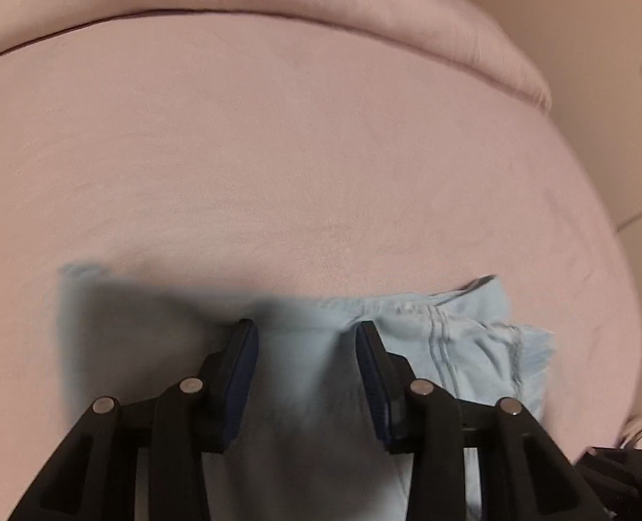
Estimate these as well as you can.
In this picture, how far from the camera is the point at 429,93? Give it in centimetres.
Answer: Maybe 29.3 centimetres.
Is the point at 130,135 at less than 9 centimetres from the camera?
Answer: no
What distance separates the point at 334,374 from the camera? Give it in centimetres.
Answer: About 12.5 centimetres from the camera.
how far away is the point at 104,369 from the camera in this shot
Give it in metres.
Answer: The depth is 0.094 metres.
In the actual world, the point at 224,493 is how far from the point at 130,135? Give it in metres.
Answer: It comes to 0.192 metres.
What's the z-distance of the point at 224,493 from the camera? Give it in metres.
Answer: The point at 224,493 sits about 0.094 metres away.
